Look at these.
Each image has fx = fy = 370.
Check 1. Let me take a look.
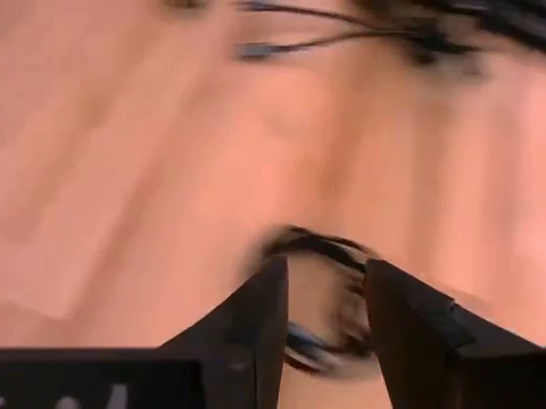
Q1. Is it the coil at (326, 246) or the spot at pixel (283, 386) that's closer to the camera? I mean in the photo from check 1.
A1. spot at pixel (283, 386)

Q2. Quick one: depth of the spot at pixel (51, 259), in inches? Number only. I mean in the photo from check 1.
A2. 9.2

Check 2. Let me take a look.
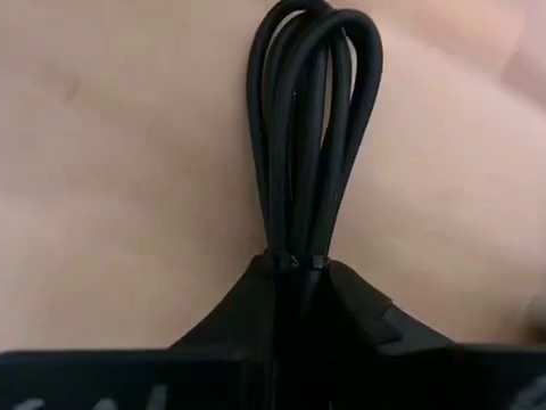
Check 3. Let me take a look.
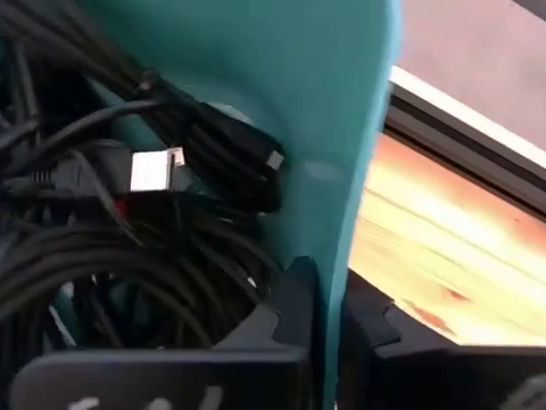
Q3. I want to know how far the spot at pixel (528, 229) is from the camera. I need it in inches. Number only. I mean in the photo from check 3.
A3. 8.3

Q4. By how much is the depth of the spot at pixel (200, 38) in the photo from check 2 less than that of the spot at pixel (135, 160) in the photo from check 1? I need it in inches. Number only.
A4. 6.3

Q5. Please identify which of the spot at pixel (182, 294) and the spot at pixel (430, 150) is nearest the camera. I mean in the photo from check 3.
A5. spot at pixel (182, 294)

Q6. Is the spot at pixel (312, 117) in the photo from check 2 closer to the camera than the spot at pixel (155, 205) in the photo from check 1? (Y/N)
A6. Y

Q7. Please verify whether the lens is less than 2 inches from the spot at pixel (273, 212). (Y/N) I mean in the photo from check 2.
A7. N

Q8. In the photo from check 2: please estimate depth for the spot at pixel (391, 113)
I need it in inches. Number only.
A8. 4.6

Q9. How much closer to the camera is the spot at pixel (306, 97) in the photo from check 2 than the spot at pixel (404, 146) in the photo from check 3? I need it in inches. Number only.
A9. 4.6

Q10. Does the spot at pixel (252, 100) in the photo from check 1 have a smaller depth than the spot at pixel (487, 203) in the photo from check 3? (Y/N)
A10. N

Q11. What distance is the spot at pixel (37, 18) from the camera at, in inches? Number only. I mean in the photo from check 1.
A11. 11.8

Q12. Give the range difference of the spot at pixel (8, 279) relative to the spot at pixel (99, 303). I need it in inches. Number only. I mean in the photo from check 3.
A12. -0.8

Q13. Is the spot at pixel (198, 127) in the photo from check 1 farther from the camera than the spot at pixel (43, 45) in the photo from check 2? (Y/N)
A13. Y

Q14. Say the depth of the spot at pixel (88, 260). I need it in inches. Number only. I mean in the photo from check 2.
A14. 4.1

